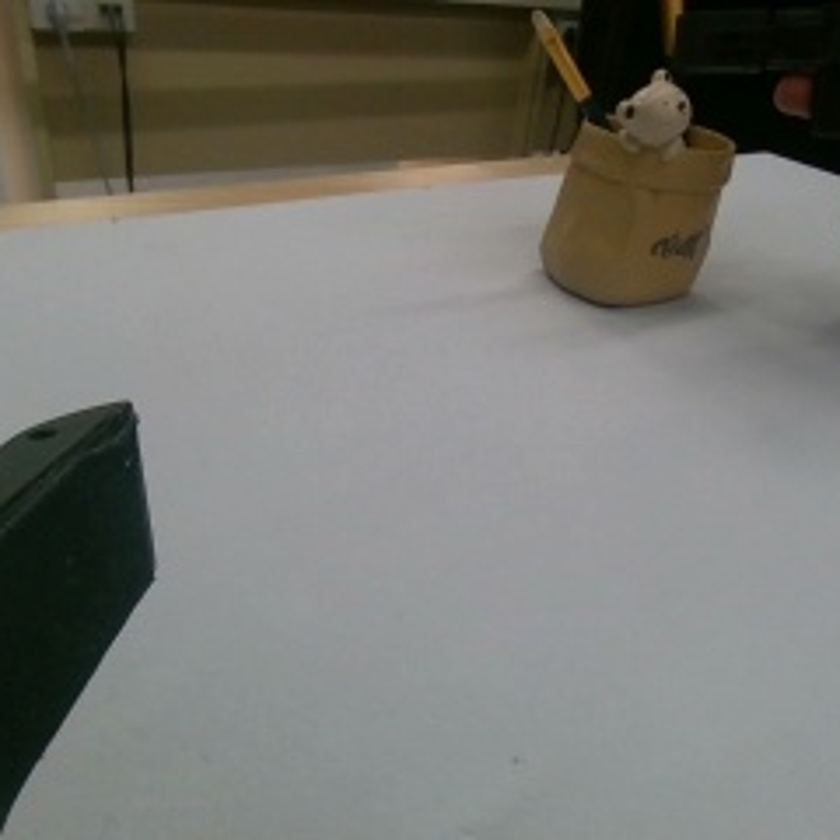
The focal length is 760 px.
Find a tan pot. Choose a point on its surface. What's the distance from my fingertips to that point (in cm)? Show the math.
Where the fingertips would meet: pixel (508, 470), depth ~ 11.4 cm
Tan pot: pixel (628, 236), depth ~ 35.3 cm
Forward = object depth - fingertip depth = 35.3 - 11.4 = 23.9 cm
Right of the fingertips ~ 7.6 cm
Down from the fingertips ~ -9.3 cm
Distance = sqrt(forward**2 + right**2 + down**2) = sqrt(23.9**2 + 7.6**2 + (-9.3)**2) = 26.7 cm
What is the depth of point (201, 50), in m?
1.50
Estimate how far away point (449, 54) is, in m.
1.82
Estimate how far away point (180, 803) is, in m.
0.15
